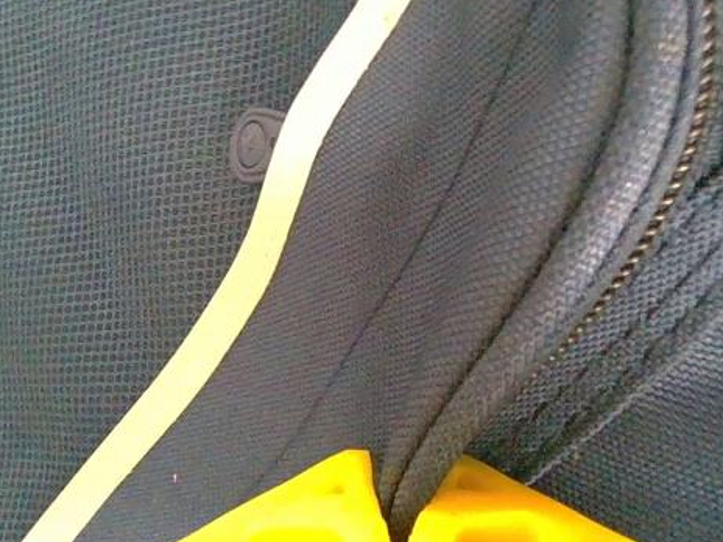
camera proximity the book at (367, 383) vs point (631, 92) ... Not in view.
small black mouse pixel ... Small black mouse not found.
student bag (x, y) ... (123, 198)
